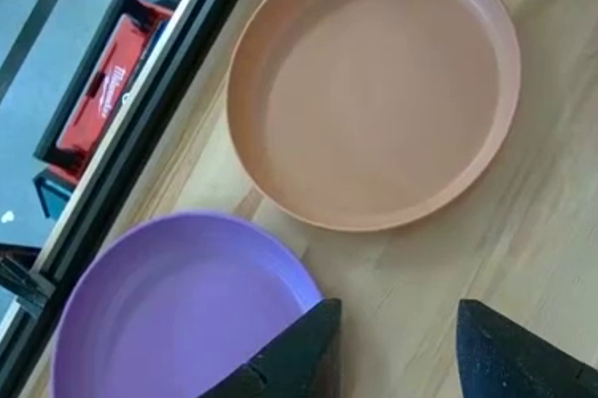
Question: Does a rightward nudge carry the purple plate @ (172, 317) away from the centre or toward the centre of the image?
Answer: Toward the centre

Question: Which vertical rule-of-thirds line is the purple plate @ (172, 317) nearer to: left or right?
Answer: Left

